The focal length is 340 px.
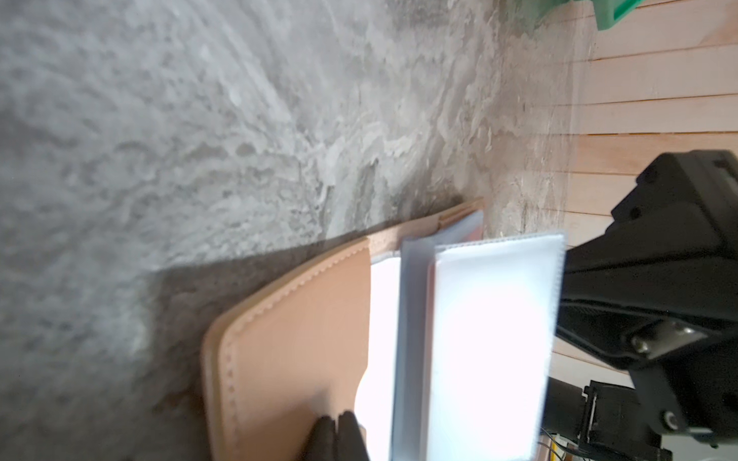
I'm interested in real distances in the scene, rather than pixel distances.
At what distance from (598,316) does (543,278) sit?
0.201 ft

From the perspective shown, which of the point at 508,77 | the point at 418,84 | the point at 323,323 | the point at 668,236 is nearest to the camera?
the point at 323,323

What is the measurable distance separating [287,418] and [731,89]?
0.790 meters

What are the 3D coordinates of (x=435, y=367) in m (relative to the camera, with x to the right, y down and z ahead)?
(0.022, 0.043, 0.117)

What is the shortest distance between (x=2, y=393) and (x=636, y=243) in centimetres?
18.1

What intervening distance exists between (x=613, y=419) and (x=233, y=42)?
0.527m

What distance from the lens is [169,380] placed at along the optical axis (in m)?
0.058

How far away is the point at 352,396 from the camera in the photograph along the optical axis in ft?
0.332

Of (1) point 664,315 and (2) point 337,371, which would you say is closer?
(2) point 337,371

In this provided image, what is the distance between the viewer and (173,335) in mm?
57

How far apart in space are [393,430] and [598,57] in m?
0.735

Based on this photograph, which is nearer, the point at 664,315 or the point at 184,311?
the point at 184,311

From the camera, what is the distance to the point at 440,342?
0.115 metres

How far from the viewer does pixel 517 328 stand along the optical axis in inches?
5.03

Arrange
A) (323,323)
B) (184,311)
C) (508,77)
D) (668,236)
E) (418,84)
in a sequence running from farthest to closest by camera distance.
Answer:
(508,77), (668,236), (418,84), (323,323), (184,311)

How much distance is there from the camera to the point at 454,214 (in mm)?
148

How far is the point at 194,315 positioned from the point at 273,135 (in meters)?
0.037

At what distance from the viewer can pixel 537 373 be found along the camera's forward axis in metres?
0.138

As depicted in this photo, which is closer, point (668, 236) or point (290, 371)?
point (290, 371)

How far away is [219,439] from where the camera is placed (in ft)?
0.196

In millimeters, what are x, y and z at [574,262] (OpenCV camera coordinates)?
(80, 12, 143)

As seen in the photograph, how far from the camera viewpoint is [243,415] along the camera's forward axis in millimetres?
63

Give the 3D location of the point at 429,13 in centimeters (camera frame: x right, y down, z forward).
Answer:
(2.0, -6.8, 11.8)
